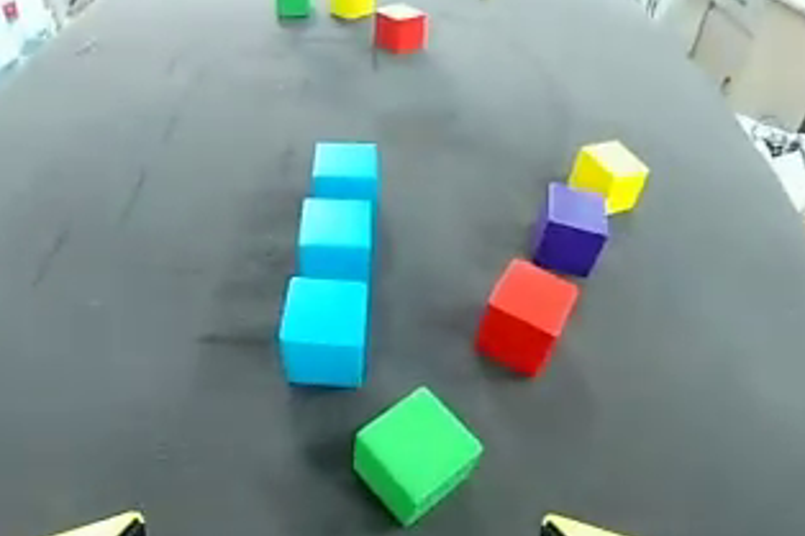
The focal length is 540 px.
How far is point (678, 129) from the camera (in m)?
0.350
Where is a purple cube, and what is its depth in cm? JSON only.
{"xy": [575, 226], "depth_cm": 22.8}
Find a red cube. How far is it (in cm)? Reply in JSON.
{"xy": [529, 303], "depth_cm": 20.1}
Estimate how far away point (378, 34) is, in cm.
39.5
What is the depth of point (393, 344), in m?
0.226
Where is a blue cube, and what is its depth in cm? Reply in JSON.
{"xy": [324, 314], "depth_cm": 19.7}
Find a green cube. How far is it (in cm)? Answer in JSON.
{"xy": [414, 450], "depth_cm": 16.7}
